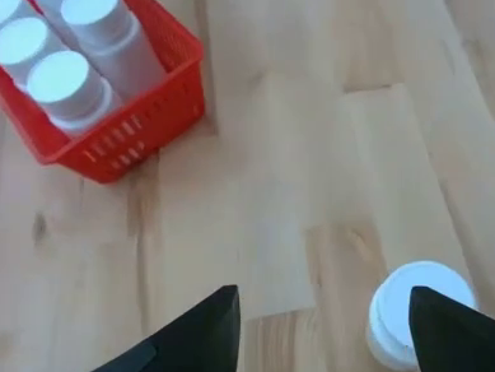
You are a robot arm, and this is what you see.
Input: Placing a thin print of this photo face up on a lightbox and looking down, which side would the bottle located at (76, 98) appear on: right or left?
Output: left
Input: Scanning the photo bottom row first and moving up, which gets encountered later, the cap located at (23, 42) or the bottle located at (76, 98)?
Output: the cap
